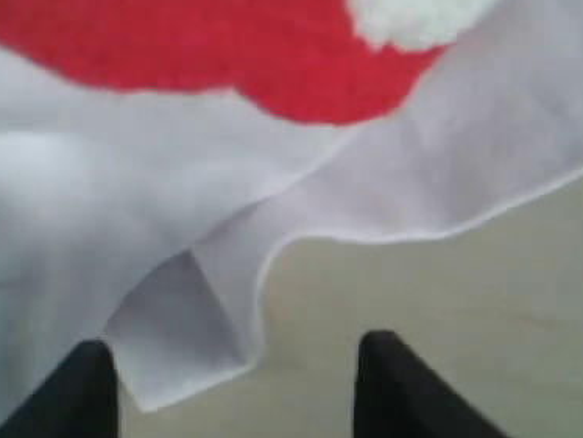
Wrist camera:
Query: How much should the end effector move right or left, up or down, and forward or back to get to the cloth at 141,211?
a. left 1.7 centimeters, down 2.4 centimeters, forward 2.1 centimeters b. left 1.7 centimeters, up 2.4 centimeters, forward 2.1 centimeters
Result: b. left 1.7 centimeters, up 2.4 centimeters, forward 2.1 centimeters
